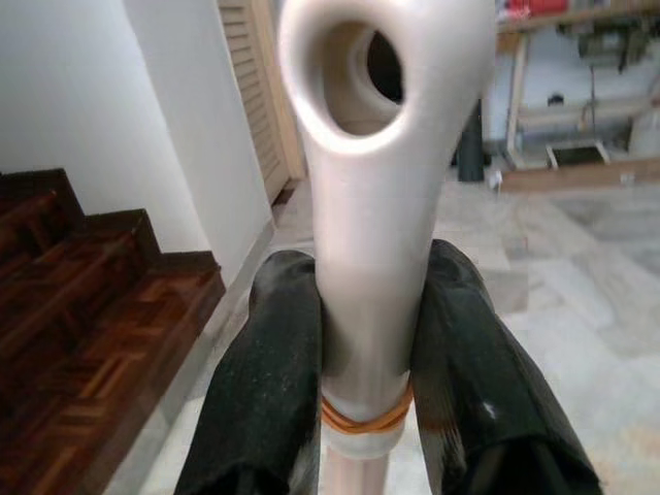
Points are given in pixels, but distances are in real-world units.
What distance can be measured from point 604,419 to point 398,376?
103.6 centimetres

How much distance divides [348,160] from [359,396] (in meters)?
0.05

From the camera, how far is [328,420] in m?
0.09

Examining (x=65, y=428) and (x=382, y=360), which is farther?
(x=65, y=428)

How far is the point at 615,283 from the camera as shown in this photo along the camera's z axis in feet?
4.06

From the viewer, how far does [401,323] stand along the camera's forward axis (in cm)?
8.2

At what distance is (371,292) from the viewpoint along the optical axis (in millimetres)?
73

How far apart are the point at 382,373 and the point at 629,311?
4.286 feet

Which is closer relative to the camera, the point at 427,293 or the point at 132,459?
the point at 427,293

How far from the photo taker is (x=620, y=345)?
1032 millimetres

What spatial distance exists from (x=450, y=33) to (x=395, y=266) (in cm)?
4.4

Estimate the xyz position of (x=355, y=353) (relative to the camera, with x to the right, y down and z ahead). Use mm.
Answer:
(4, 20, 81)

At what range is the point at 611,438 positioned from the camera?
861 millimetres

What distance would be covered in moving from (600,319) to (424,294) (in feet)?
4.14

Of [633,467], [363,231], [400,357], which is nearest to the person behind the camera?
[363,231]

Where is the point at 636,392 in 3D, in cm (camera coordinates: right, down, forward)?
(67.3, 32.4, 92.8)

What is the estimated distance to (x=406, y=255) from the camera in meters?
0.07

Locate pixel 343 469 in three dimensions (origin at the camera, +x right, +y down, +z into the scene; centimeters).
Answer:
(0.3, 5.9, 11.1)

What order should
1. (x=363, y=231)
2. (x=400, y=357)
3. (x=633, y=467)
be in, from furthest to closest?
(x=633, y=467) → (x=400, y=357) → (x=363, y=231)

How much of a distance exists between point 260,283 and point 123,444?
3.339 feet

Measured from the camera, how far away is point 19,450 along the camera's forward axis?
2.823 ft

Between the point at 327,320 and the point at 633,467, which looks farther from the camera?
the point at 633,467

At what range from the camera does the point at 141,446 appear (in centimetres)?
95.4
